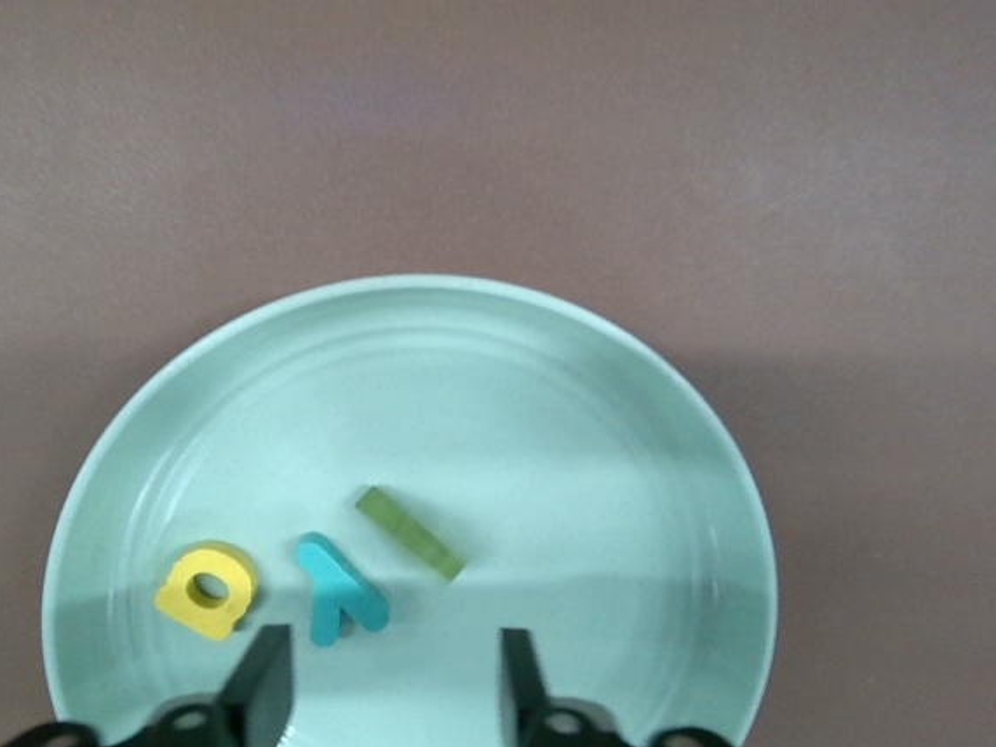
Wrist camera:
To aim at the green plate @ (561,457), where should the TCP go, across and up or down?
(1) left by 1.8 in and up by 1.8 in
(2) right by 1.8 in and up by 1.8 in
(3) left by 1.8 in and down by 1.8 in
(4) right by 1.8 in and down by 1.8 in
(2)

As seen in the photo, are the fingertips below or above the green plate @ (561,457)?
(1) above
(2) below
(2)

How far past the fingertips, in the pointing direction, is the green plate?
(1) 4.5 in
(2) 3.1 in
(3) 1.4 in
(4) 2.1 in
(3)

